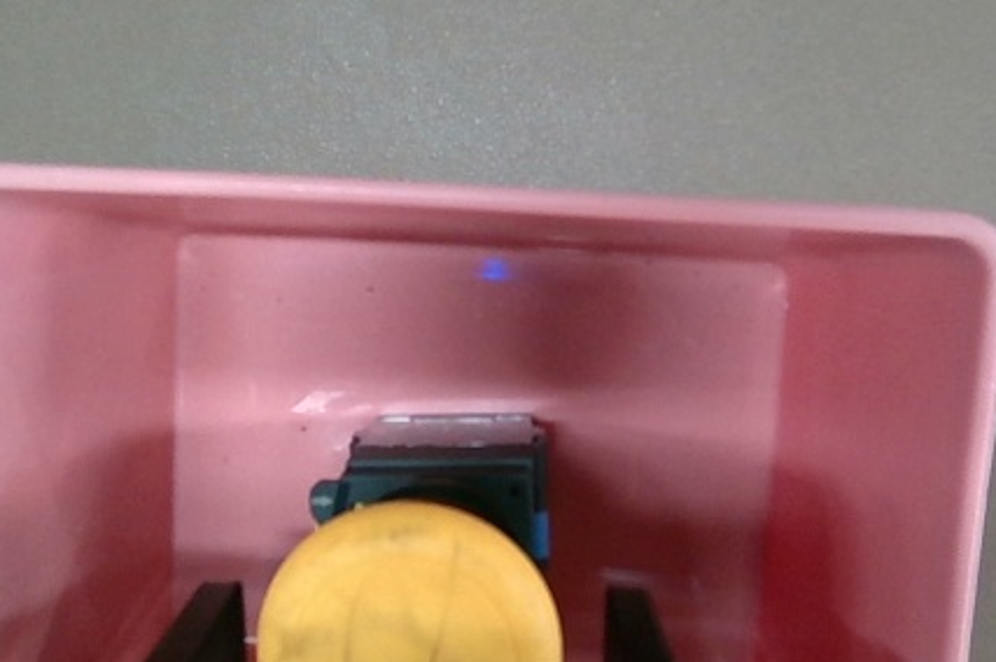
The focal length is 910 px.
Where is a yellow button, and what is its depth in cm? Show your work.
Position in the image: (407, 649)
Edges: (257, 650), (560, 650)
Apparent span = 560 - 257 = 303 px
Actual span ~ 3.7 cm
Depth = focal length * actual span / apparent span = 910 * 3.7 / 303 = 11.1 cm
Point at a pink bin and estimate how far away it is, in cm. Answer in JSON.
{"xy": [759, 381], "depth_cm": 18.7}
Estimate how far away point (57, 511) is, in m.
0.147
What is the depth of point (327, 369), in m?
0.188
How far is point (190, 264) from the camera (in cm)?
18.6
